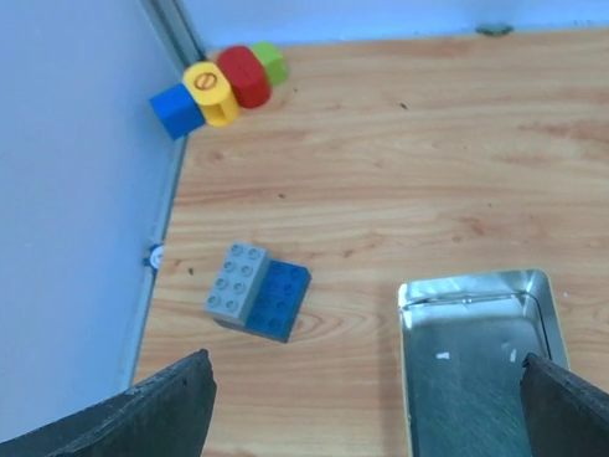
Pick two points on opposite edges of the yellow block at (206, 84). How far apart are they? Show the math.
Physical span ≈ 6.6 cm
Edge pixels: (194, 63), (229, 122)
Span in the image = √((229 - 194)² + (122 - 63)²) = 69 px
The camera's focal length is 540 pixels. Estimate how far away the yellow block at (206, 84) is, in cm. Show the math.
Distance = focal length × physical span / span in the image = 540 × 6.6 / 69 = 51.7 cm
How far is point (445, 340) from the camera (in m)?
0.429
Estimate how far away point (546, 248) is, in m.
0.459
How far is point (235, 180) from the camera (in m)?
0.526
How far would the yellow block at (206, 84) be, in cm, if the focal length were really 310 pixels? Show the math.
Distance = focal length × physical span / span in the image = 310 × 6.6 / 69 = 29.7 cm
